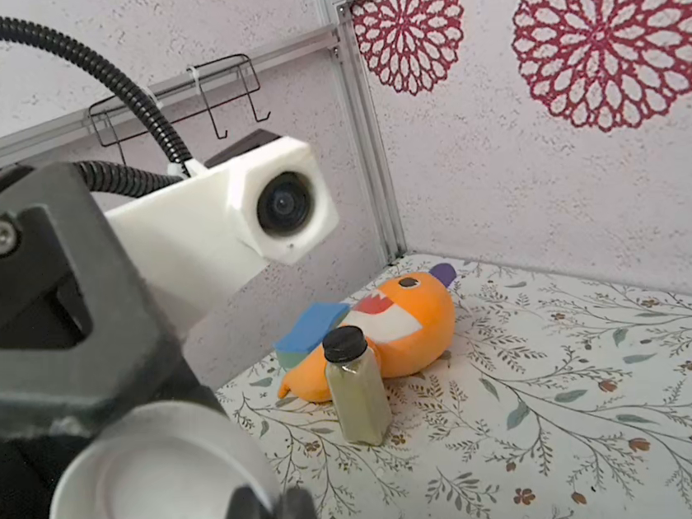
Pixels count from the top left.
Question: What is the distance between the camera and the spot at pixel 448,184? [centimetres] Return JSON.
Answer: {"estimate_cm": 87.5}

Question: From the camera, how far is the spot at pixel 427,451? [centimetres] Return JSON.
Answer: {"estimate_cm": 55.2}

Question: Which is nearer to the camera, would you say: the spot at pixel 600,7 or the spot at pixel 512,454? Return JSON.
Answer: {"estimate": "spot at pixel 512,454"}

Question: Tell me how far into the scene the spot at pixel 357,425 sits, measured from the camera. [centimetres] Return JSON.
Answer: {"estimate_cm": 56.9}

